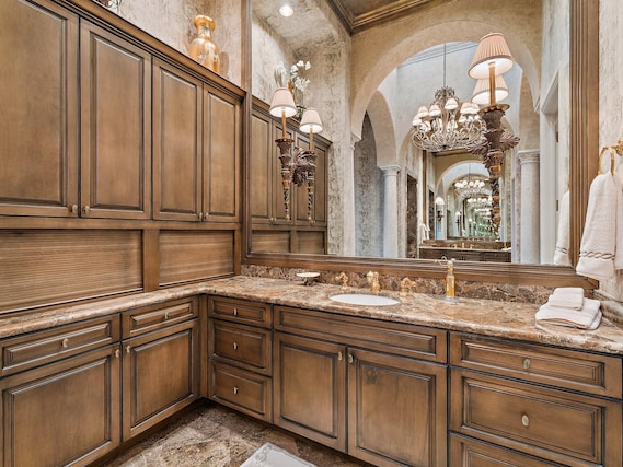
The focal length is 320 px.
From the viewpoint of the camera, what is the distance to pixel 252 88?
2774 mm

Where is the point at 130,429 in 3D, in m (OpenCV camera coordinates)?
(-1.01, 1.10, 1.77)

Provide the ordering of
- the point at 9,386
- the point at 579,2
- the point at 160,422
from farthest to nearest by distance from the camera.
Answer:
the point at 160,422
the point at 579,2
the point at 9,386

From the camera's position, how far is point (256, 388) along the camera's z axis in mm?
1989

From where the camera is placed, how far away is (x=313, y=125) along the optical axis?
2508mm

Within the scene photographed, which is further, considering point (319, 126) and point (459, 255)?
point (319, 126)

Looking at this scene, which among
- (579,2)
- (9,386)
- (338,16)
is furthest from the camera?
(338,16)

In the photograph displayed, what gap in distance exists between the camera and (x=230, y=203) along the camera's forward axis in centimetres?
266

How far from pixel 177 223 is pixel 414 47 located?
6.60 ft

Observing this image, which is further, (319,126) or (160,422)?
(319,126)

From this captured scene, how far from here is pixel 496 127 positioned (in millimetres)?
1712

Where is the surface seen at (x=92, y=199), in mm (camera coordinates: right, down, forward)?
(-1203, -187, 1733)

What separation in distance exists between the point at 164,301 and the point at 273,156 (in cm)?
145

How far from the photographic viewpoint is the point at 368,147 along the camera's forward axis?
7.60 feet

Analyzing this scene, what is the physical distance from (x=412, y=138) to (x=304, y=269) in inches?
48.5

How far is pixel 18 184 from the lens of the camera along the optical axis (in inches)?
57.2

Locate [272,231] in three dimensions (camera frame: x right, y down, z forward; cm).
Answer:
(-35, -2, 277)

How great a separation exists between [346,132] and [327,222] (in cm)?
70

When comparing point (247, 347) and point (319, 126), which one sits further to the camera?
point (319, 126)

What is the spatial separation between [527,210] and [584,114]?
20.9 inches

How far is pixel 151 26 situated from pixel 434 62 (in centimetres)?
215

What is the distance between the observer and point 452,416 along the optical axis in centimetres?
140

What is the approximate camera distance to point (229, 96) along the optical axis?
2.64 meters
